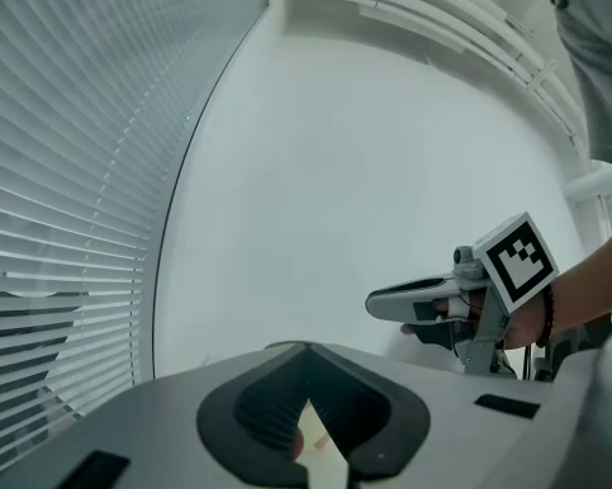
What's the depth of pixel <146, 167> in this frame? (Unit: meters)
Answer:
0.326 m
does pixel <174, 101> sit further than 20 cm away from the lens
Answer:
Yes
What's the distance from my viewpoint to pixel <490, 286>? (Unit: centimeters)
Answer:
12.7 cm
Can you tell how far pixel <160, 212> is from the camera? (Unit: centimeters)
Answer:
38.2 cm
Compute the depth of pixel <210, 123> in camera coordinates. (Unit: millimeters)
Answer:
495 mm
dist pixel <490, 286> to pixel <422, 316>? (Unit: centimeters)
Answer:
7.0 cm
